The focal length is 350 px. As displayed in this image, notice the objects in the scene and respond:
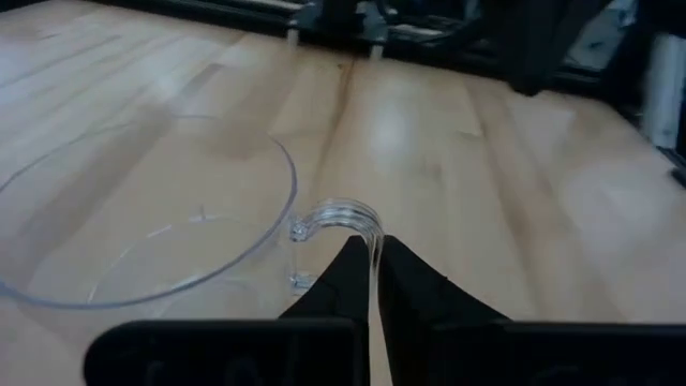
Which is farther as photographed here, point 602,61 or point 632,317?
point 602,61

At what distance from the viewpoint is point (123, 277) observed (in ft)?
0.520

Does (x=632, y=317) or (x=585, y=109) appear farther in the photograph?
(x=585, y=109)

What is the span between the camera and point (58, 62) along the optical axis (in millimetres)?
311

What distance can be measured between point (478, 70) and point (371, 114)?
21.6 centimetres

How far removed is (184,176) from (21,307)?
0.102m

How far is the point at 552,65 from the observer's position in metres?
0.122

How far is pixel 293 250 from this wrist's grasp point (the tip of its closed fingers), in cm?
8.9

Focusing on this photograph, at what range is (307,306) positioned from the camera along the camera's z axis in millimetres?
64

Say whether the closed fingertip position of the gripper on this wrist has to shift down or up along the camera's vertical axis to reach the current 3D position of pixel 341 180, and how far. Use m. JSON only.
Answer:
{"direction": "up", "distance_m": 0.030}

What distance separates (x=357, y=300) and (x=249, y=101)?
11.05 inches

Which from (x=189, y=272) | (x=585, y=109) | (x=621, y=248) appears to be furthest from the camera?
(x=585, y=109)

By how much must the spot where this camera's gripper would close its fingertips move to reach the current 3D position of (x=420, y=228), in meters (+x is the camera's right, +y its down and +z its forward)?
(0.037, 0.001, 0.107)

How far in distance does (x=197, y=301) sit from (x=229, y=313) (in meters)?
0.016

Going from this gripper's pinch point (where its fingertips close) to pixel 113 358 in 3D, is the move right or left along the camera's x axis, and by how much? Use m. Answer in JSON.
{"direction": "left", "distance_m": 0.034}

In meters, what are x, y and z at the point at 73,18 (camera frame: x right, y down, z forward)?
(-0.317, -0.208, 0.400)

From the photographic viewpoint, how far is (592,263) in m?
0.217

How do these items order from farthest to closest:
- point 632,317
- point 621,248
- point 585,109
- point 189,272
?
point 585,109, point 621,248, point 632,317, point 189,272

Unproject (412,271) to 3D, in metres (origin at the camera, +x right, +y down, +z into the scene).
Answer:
(0.015, 0.017, 0.079)

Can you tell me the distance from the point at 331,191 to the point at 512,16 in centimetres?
14.0

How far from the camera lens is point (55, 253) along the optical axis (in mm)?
162

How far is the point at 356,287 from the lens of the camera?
0.071m

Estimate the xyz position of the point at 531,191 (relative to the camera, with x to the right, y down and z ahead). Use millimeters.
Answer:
(145, -4, 269)

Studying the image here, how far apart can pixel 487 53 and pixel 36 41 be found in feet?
1.678

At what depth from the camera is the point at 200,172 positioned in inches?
8.83

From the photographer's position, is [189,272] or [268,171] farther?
[268,171]

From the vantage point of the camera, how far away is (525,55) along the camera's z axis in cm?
12.3
